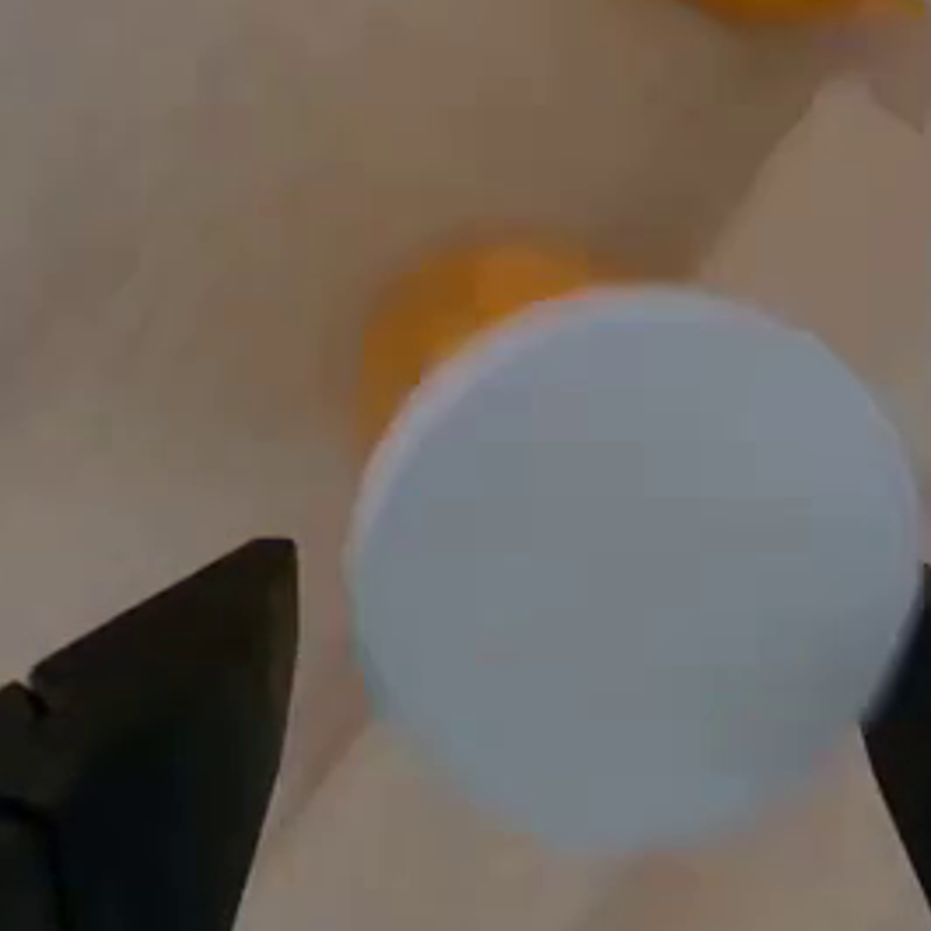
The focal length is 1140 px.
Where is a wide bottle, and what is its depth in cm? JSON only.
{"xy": [635, 558], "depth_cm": 8.0}
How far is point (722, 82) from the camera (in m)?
0.134
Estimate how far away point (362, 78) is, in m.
0.126
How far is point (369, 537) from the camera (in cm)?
7.8
